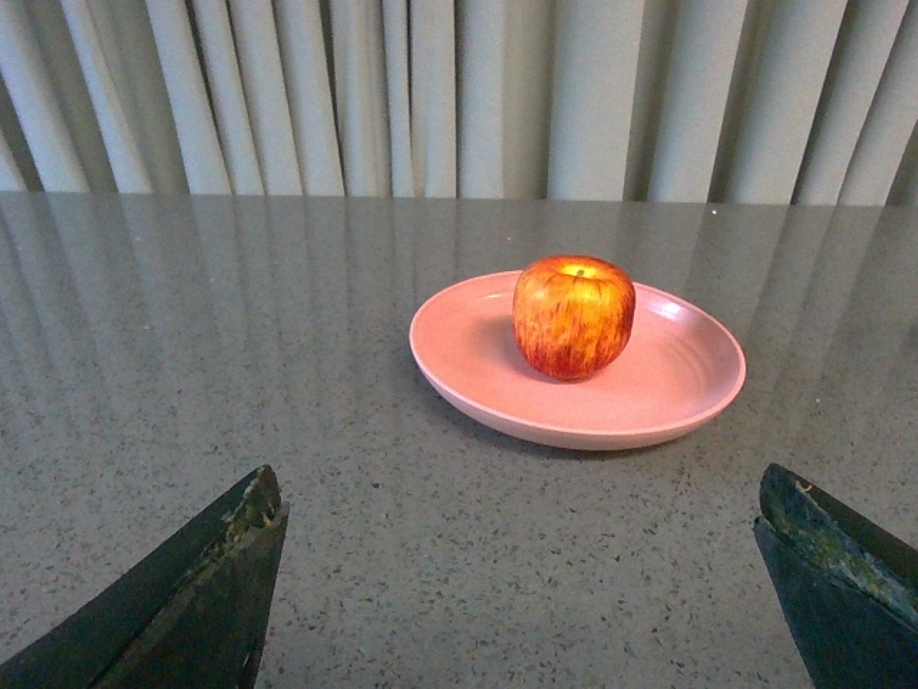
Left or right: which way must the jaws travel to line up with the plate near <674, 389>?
right
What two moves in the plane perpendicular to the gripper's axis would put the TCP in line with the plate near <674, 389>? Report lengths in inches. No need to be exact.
right: 5 and down: 5
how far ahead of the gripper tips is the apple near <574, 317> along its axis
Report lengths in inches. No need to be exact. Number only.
8
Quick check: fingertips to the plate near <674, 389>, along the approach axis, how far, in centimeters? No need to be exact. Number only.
20
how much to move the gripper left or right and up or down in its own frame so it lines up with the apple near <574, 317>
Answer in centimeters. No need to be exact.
right: 5 and down: 7
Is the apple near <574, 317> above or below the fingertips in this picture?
above
